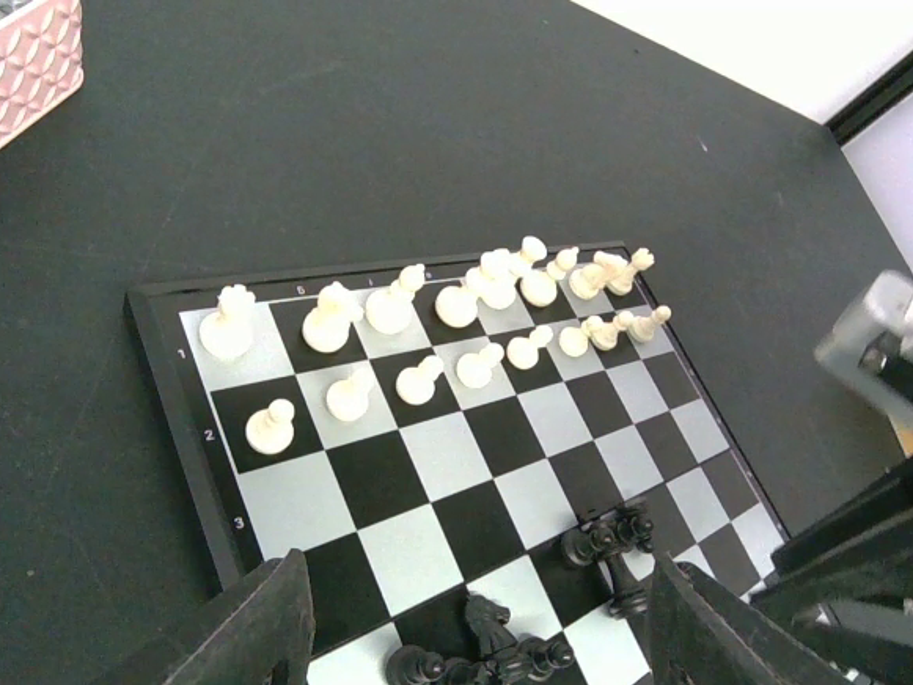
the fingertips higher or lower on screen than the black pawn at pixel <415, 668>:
Higher.
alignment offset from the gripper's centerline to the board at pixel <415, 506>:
Left 26 mm / down 71 mm.
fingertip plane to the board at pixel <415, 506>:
116 mm.
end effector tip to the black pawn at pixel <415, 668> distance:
118 mm.
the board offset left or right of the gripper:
Left 26 mm.
